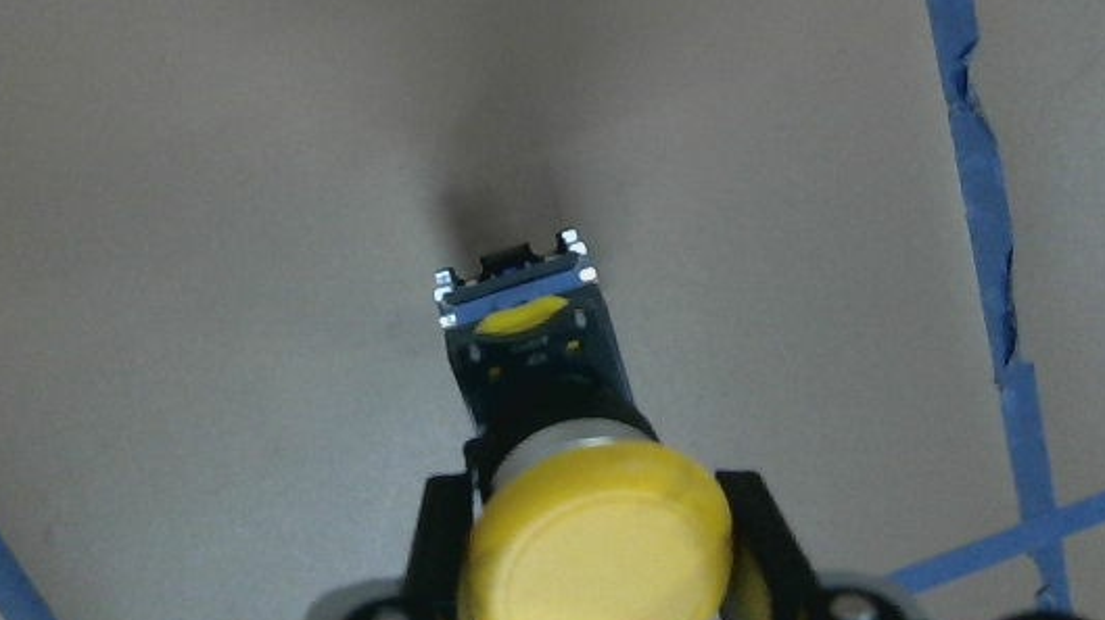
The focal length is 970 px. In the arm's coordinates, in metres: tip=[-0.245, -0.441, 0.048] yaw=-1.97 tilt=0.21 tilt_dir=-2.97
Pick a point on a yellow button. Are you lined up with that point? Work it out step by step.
Yellow button: at (596, 556)
Where the gripper would land: (591, 533)
Gap right in the picture ≈ -0.004 m
Gap up in the picture ≈ 0.011 m (measured in the arm's xy plane; from this camera angle, the point appears below the landing spot)
Picture right, in the arm's axes = (cos(yaw), sin(yaw)) = (cos(-1.97), sin(-1.97)) = (-0.389, -0.921)
Picture up, in the arm's axes = (-sin(yaw), cos(yaw)) = (0.921, -0.389)
Move = gap right · picture right + gap up · picture up = -0.004 · (-0.389, -0.921) + 0.011 · (0.921, -0.389) = (0.012, -0.001) m
Target = tip + move = (-0.245, -0.441) + (0.012, -0.001) = (-0.233, -0.442) m
Length of the move = √(0.012² + (-0.001)²) = 0.012 m
Lined up (within 0.02 m)? 0.012 < 0.02, so yes
